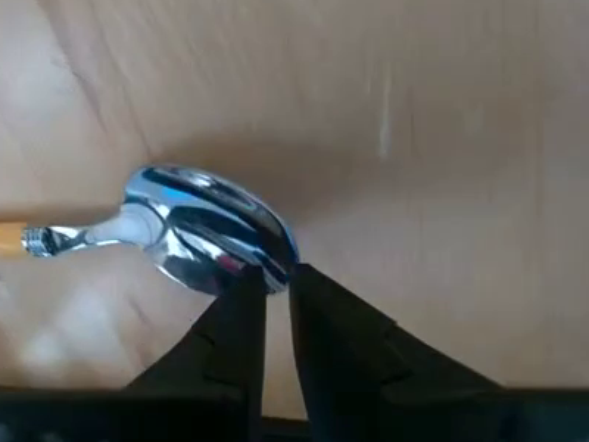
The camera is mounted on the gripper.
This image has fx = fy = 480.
farther-by the point at [75, 252] vs the spoon at [137, 230] - 0.03 meters.
the point at [542, 254] camera depth - 0.12 meters.
distance camera to the point at [408, 217] - 0.12 meters.
additional distance the point at [292, 395] beyond the point at [460, 68] - 0.07 meters.
the point at [34, 9] camera distance - 0.12 meters.
the point at [395, 127] range from camera - 0.11 meters.
